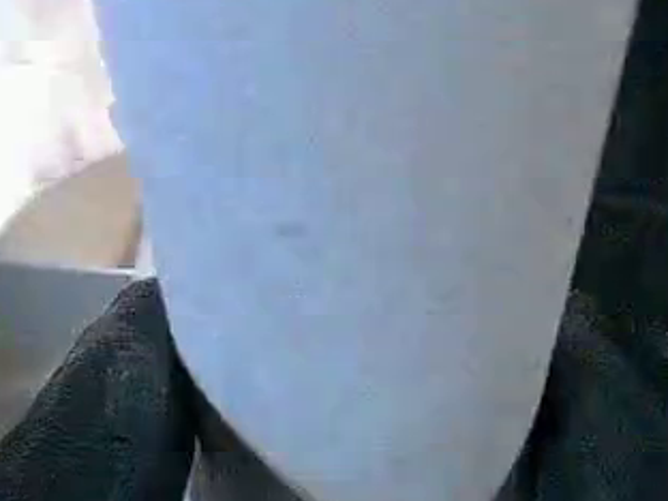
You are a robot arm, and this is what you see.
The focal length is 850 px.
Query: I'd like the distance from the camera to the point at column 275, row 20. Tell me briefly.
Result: Looks like 2.1 in.
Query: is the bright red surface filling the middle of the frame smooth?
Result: The surface in the middle isn't red, it's a pale bluish white to grey, and it looks mostly smooth.
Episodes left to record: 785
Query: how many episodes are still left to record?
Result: There are 785 episodes left to record.
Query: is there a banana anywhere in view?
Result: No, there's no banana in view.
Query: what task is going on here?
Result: Can't tell from this frame, since a big pale surface blocks most of the view and no clear action shows.
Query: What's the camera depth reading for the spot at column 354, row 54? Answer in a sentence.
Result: That's 2.1 in.
